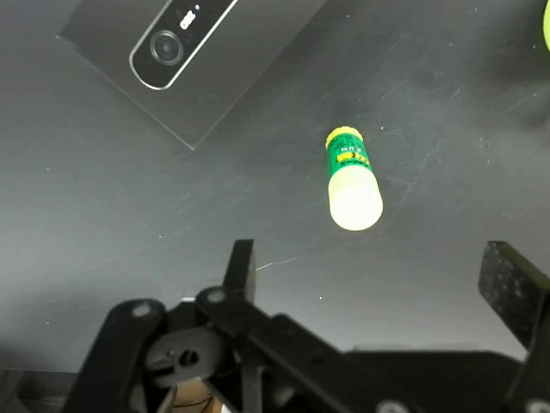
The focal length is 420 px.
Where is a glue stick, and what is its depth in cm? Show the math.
Pixel: (354, 197)
Endpoints: (329, 180), (375, 176)
Size in pixels = √((375 - 329)² + (180 - 176)²) = 46 px
Actual size ≈ 2.8 cm
Depth = focal length × actual size / size in pixels = 420 × 2.8 / 46 = 25.6 cm
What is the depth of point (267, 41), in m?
0.240
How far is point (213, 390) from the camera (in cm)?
11.2
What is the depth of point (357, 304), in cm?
42.9
